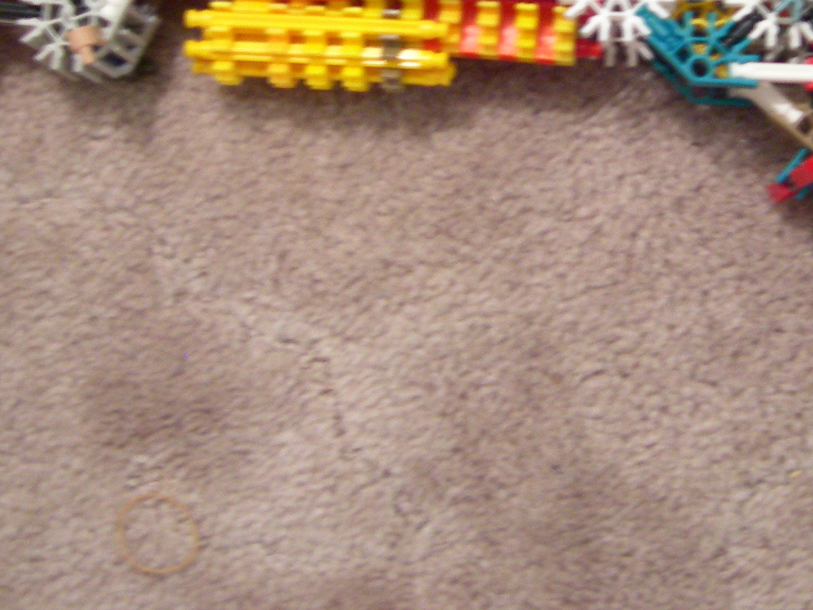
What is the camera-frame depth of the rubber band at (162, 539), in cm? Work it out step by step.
Edge pixels: (114, 535), (200, 535)
Physical size across the view ~ 2.9 cm
Size in the image = 200 - 114 = 86 px
Focal length ~ 2050 px
Depth = focal length * physical size / size in the image = 2050 * 2.9 / 86 = 69.1 cm
